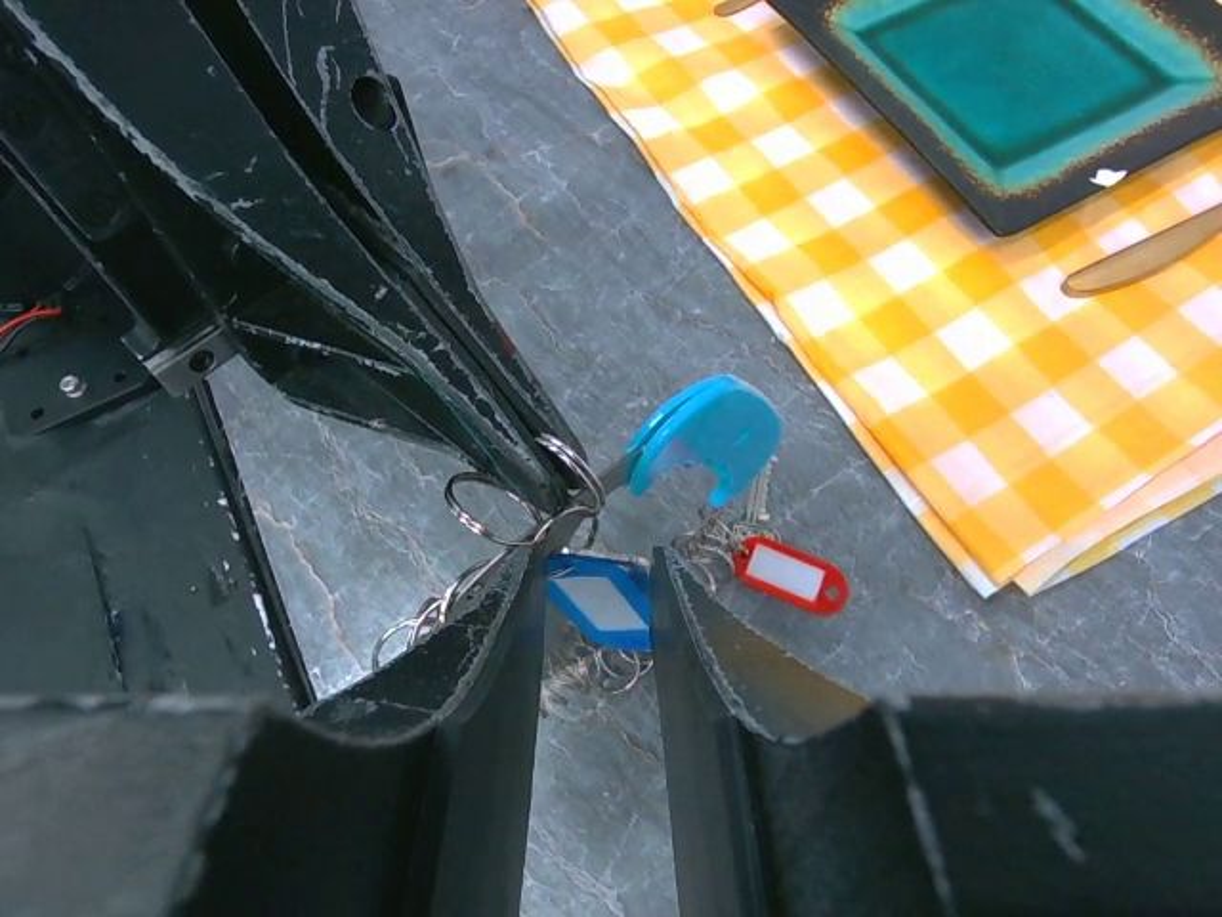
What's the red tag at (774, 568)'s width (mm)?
Something like 20 millimetres.
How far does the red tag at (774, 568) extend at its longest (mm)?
around 47 millimetres
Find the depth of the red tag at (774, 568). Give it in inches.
Maybe 11.5 inches.
